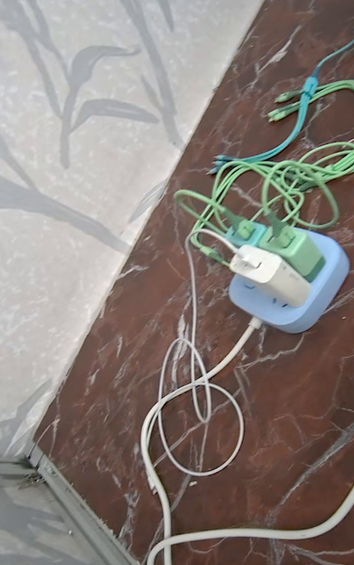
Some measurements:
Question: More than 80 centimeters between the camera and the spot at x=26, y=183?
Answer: no

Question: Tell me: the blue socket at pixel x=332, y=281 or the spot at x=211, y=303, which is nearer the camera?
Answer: the blue socket at pixel x=332, y=281

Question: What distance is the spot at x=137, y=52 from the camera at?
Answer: around 60.7 centimeters

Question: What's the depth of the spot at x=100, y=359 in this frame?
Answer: around 53.1 centimeters

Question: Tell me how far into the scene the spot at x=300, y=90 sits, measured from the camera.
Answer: around 49.5 centimeters

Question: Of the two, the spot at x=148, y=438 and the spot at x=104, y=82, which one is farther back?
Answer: the spot at x=104, y=82

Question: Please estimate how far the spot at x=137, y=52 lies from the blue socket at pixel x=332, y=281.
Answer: around 48.4 centimeters

